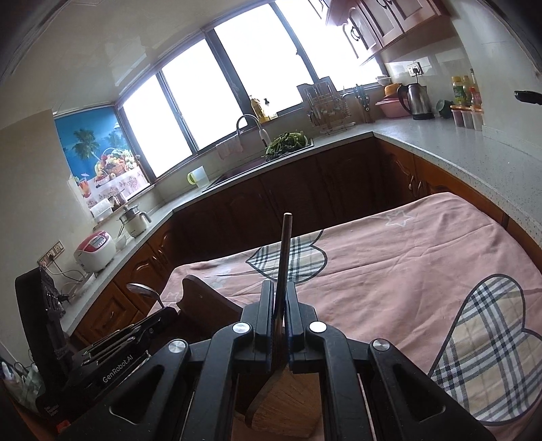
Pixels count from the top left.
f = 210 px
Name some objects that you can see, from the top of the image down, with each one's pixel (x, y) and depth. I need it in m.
stainless steel electric kettle: [420, 108], 0.814 m
pink plastic basin: [392, 108], 1.090 m
metal dish rack: [328, 112], 1.244 m
silver faucet: [264, 136], 1.455 m
green leafy vegetable: [287, 142], 1.278 m
pink patterned tablecloth: [132, 181], 1.812 m
metal ladle: [144, 290], 0.172 m

